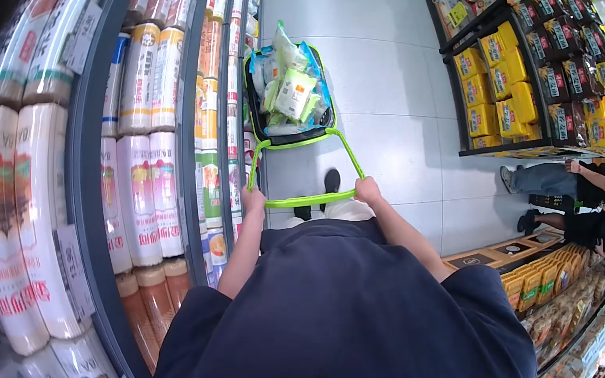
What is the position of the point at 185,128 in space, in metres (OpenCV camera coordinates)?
(-0.256, -0.134, 0.480)

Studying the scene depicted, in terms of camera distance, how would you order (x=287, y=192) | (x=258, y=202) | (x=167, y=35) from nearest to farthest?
(x=167, y=35)
(x=258, y=202)
(x=287, y=192)

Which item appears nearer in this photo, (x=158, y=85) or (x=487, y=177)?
(x=158, y=85)

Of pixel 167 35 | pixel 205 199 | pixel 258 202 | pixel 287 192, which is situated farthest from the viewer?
pixel 287 192

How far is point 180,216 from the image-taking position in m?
0.448

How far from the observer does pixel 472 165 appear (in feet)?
5.192

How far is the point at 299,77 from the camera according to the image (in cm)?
93.1

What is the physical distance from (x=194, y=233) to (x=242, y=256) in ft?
0.388

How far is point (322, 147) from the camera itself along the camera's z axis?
150.2 centimetres

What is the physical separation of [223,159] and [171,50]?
0.421m

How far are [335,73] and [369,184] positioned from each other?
125.4 cm

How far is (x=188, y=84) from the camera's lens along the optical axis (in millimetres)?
485

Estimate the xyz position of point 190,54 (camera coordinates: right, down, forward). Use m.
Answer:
(-0.271, -0.329, 0.479)

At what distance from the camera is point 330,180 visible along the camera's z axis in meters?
1.521

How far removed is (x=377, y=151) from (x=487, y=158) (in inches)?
39.87

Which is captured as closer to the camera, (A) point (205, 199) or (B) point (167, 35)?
(B) point (167, 35)

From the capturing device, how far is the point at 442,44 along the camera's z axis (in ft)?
5.015

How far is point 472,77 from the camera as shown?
4.276 feet

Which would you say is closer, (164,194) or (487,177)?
(164,194)

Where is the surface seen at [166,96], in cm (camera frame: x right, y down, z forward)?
(-28.5, -19.7, 42.8)

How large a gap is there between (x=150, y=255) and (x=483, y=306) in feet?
1.691

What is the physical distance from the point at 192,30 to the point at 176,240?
0.504m

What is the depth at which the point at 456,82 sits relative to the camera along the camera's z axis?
152.6cm
